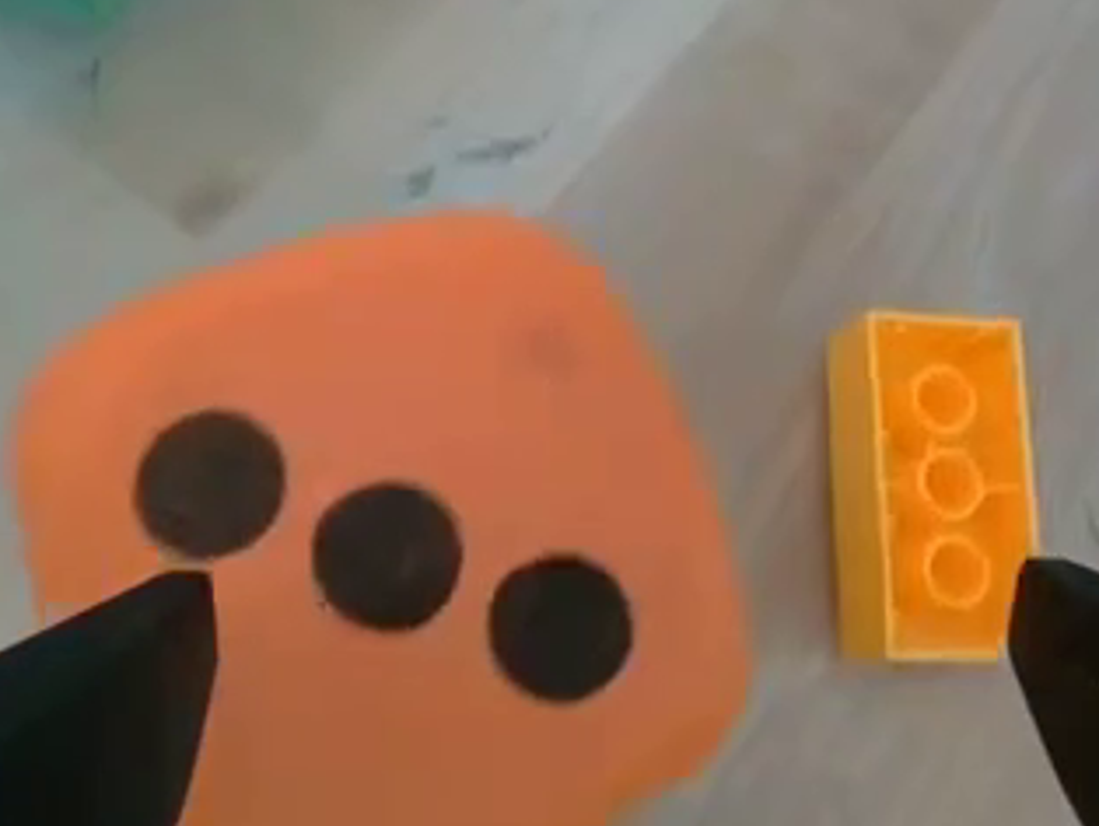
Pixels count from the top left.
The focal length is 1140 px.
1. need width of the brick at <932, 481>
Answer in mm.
~37 mm
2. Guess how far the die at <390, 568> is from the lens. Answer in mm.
~128 mm
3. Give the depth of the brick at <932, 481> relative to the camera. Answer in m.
~0.211 m
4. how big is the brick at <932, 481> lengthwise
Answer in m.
~0.065 m
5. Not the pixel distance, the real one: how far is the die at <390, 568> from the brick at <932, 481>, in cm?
~12.5 cm
